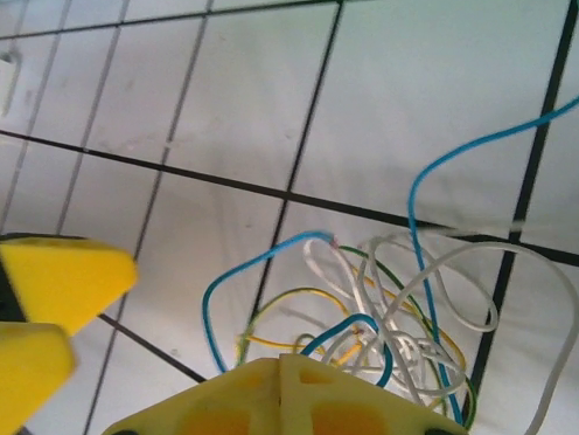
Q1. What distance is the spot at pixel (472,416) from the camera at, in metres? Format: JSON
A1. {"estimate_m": 0.158}

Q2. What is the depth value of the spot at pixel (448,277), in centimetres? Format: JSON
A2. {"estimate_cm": 17.2}

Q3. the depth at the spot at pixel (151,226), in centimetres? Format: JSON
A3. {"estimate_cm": 27.6}

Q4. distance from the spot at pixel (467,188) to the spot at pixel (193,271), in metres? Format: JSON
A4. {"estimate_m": 0.145}

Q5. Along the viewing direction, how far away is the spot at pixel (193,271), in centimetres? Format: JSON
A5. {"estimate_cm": 24.8}

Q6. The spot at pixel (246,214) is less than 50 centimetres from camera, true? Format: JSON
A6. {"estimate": true}

